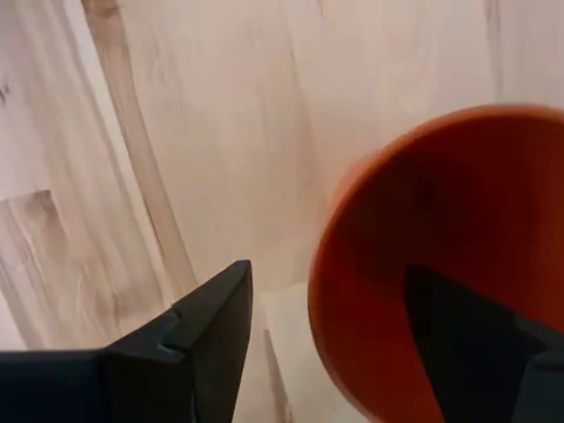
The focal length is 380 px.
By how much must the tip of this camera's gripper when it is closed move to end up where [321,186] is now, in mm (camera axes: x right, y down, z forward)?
(3, -32, 79)

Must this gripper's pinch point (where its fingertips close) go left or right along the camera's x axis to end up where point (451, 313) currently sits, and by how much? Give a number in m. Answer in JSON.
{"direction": "right", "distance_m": 0.019}

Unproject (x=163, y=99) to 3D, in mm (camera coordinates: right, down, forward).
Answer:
(-56, -53, 184)

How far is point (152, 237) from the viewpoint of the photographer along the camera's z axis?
0.198m

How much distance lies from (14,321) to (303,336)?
0.157 metres

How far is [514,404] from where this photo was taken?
0.058m

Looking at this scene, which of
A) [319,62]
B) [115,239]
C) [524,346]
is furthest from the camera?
[115,239]

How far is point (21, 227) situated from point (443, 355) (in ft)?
0.682

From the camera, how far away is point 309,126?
0.182m

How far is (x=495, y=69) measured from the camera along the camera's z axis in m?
0.172

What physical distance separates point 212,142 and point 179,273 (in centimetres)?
7.0

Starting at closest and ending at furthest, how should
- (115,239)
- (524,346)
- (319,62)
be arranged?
(524,346), (319,62), (115,239)

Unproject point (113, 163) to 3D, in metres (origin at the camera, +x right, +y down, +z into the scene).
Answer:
(-0.083, -0.023, 0.192)

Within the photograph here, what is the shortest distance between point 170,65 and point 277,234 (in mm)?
95

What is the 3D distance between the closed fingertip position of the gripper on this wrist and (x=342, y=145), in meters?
0.092

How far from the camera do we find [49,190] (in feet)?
0.645

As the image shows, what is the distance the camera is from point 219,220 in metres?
0.194

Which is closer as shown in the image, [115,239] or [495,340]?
[495,340]

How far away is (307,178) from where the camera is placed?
0.188m

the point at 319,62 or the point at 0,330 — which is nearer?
the point at 319,62

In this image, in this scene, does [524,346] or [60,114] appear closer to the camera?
[524,346]

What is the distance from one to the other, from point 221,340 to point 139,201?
135mm

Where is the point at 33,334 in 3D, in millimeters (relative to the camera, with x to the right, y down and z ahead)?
(-135, 67, 213)

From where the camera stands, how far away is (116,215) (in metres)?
0.197

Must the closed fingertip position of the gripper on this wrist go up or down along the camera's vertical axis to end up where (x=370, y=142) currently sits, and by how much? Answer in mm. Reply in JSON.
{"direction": "up", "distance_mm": 53}

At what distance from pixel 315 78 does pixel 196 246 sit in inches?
4.00

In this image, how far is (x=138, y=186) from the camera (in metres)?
0.193
